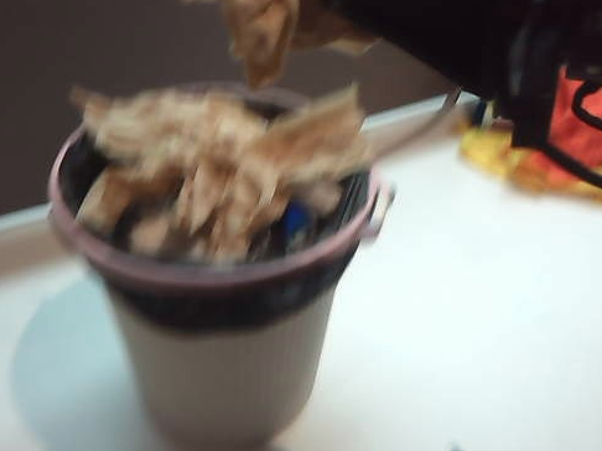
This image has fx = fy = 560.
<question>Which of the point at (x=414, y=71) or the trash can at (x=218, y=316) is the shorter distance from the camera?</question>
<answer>The trash can at (x=218, y=316).</answer>
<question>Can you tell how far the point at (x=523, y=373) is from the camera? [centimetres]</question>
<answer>62.7 centimetres.</answer>
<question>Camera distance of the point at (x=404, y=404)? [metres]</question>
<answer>0.589 metres.</answer>
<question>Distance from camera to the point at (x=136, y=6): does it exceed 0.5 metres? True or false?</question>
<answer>True.</answer>
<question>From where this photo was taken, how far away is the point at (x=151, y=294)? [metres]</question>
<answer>0.362 metres.</answer>
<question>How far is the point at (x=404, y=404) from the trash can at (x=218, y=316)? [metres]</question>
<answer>0.308 metres.</answer>
